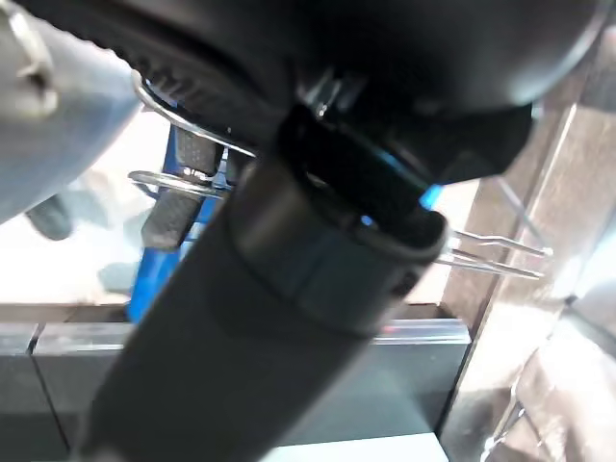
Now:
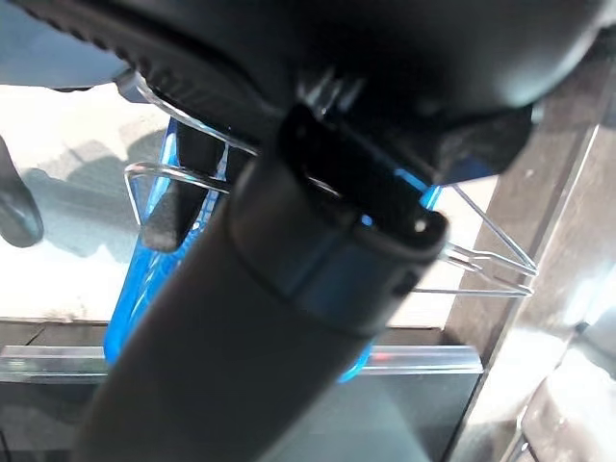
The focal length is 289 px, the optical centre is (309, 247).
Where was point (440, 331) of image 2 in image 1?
[435, 307]
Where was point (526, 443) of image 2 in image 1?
[522, 409]
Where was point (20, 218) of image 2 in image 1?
[52, 216]
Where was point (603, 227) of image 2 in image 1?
[587, 203]
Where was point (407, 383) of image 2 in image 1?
[399, 353]
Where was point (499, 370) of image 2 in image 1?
[486, 340]
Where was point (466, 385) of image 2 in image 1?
[455, 354]
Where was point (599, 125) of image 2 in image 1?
[576, 104]
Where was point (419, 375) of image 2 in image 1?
[409, 346]
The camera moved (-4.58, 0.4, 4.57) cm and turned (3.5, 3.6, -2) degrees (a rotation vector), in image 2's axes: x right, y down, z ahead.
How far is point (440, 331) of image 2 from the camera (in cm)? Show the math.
Same point in image 1: (435, 307)
Lens distortion: small
Corrected for the turn = (435, 307) rotated by (-3.5, -3.6, 2) degrees = (413, 328)
Shift in x = 413 − 440 = -27 px
Pixels from centre = 413 − 309 = 104 px
Depth = (focal length × move right − pixels from centre × move ahead) ÷ shift = (289 × (-4.58) − 104 × 4.57) ÷ (-27) = (-1323.62 − 475.28) ÷ (-27) = -1798.9 ÷ (-27) = 66.6 cm
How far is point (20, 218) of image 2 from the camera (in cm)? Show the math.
Same point in image 1: (52, 216)
Lens distortion: small
Corrected for the turn = (52, 216) rotated by (-3.5, -3.6, 2) degrees = (20, 223)
Shift in y = 223 − 218 = 5 px, too small to triangulate
Depth ≈ 43.0 cm
